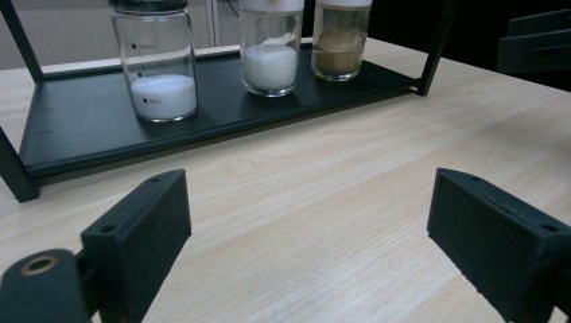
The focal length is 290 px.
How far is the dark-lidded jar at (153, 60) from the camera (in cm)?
21.6
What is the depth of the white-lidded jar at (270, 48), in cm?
28.0
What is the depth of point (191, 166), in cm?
21.5
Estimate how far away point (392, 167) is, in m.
0.22
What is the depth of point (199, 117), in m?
0.26
